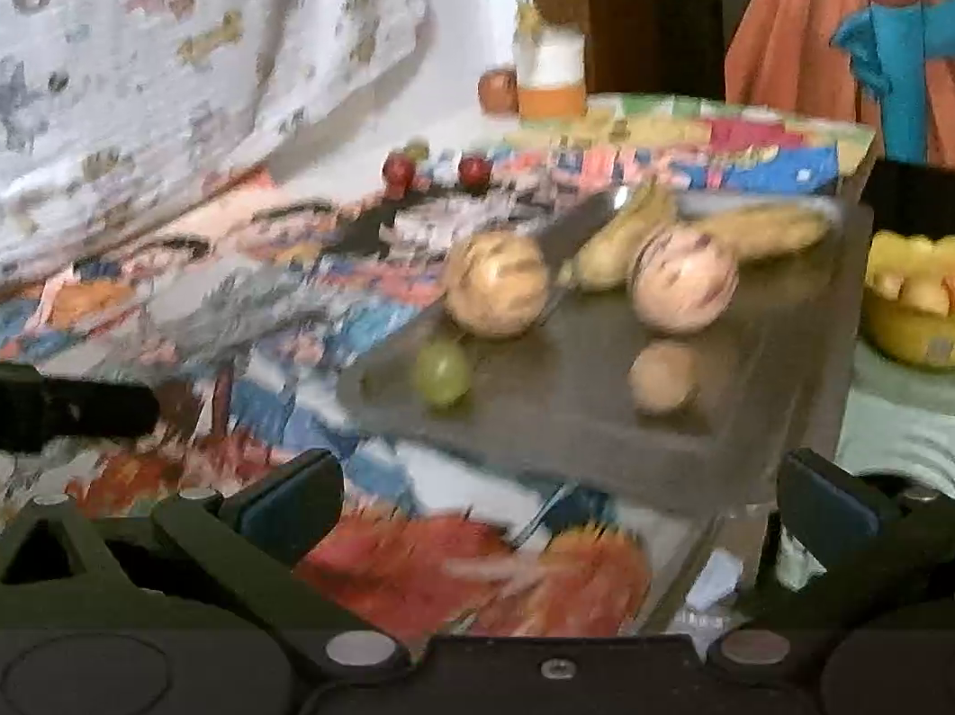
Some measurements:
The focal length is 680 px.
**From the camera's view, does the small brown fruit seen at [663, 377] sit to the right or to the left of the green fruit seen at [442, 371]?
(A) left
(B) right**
B

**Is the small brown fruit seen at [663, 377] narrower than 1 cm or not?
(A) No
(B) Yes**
A

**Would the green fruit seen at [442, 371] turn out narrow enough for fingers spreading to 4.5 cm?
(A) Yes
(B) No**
A

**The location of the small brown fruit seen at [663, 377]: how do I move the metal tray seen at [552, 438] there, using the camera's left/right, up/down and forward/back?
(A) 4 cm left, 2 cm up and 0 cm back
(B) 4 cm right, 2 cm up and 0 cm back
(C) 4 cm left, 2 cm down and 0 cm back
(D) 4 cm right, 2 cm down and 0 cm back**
B

